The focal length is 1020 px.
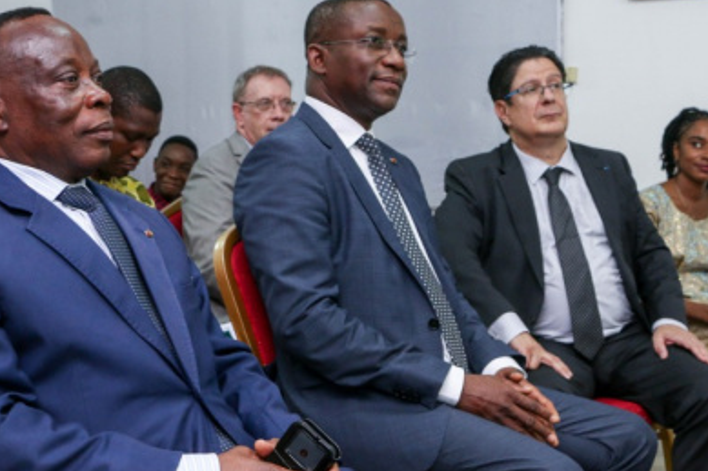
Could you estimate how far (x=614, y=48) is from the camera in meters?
4.16

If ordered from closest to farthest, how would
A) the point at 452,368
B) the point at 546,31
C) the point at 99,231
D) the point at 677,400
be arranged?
the point at 99,231
the point at 452,368
the point at 677,400
the point at 546,31

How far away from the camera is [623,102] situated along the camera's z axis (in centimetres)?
416

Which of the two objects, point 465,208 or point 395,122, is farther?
point 395,122

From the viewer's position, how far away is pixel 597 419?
223cm

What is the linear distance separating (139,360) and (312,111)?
942 millimetres

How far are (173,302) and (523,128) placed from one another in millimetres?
1673

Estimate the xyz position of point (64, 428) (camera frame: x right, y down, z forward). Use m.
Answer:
(-0.36, 0.24, 1.27)

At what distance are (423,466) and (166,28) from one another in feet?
12.1

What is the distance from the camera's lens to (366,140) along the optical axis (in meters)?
2.24

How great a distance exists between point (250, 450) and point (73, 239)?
1.23ft

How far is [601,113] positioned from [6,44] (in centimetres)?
312

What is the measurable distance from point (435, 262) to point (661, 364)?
0.82 metres

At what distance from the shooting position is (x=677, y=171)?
12.9 ft

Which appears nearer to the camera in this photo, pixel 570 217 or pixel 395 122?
pixel 570 217

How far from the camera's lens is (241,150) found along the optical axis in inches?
137

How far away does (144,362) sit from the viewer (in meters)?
1.41

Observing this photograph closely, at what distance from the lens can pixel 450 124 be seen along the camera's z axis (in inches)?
173

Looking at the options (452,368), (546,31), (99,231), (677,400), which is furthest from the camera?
(546,31)

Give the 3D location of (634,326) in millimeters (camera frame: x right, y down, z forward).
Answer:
(785, 255, 2847)

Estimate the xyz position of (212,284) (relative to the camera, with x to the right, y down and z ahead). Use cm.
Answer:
(-42, 14, 303)

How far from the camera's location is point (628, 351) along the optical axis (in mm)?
2749
